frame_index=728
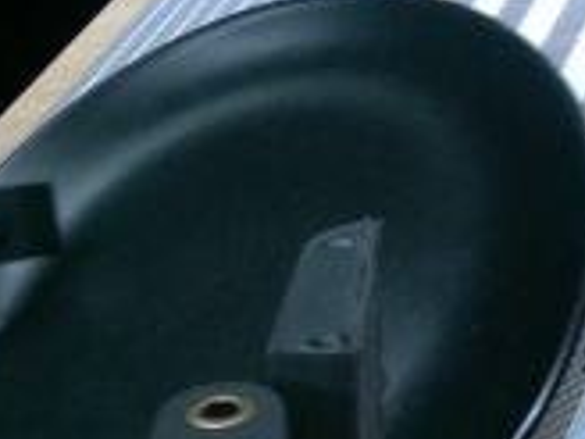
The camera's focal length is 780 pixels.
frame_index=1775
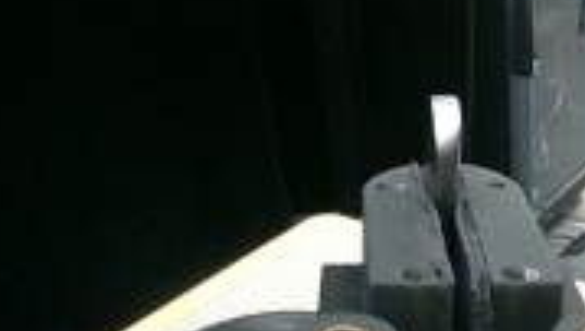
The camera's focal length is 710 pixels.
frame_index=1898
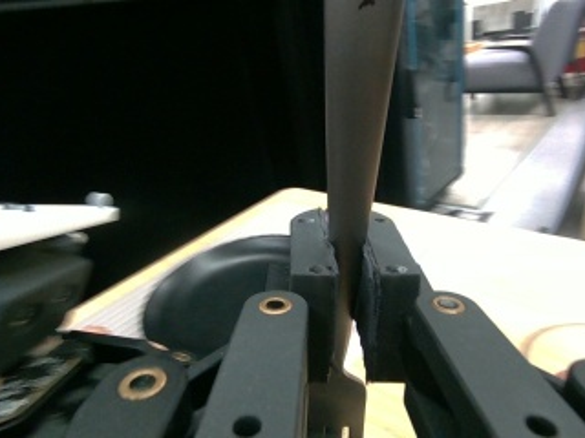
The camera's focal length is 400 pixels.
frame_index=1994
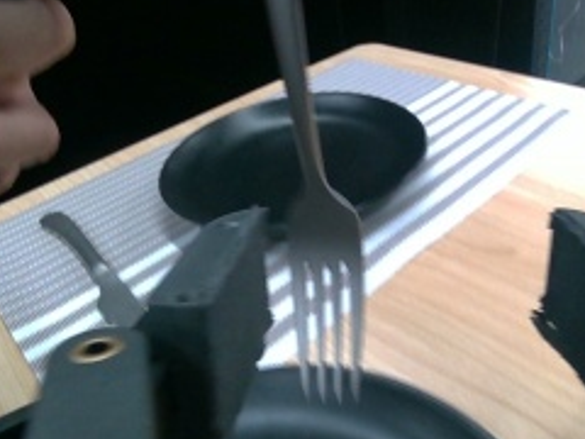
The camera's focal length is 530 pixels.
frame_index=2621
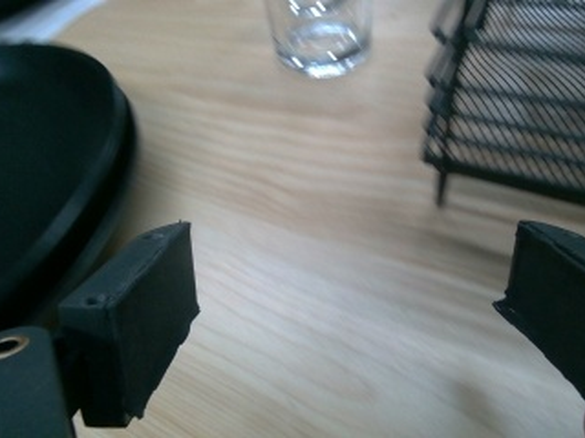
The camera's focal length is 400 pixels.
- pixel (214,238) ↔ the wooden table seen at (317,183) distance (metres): 0.05
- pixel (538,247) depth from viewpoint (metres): 0.08
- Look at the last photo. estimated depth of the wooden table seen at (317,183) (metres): 0.18
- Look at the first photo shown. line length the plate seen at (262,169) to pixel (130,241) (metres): 0.05
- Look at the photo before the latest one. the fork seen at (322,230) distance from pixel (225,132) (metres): 0.34
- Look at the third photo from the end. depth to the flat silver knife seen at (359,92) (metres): 0.07
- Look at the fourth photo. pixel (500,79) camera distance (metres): 0.52
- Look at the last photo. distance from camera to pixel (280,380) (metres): 0.13
